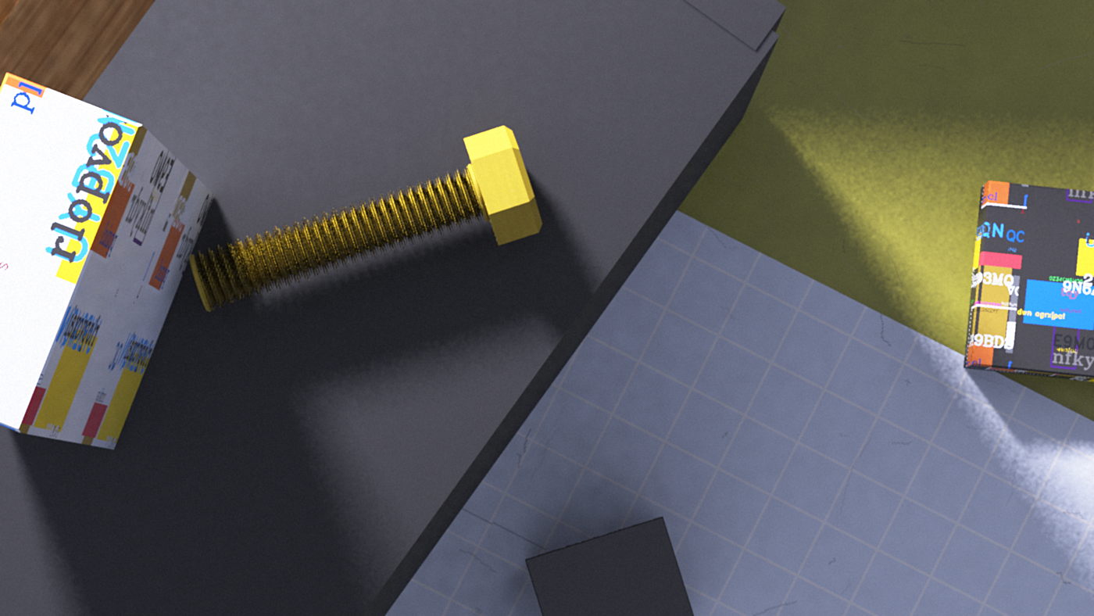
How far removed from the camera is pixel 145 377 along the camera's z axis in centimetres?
116.5

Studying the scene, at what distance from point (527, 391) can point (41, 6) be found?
0.771ft

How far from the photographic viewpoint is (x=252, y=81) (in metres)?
1.170

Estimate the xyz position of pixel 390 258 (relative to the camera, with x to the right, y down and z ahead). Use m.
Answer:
(-0.051, -0.016, 1.167)

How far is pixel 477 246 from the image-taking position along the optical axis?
116.7 cm

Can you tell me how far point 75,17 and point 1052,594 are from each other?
436 millimetres

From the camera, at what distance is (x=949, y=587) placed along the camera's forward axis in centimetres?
139.6

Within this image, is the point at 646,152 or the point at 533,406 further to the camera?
the point at 533,406

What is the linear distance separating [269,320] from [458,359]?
0.062m

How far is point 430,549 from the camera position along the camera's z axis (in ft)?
4.504

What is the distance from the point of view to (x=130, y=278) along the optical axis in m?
1.054

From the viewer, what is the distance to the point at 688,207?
1406mm

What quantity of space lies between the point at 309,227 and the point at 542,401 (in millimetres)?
271

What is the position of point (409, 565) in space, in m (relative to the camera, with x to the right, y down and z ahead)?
(-0.048, 0.091, 1.270)

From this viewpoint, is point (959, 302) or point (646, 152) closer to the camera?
point (646, 152)

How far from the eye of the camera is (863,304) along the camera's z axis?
140.4 centimetres
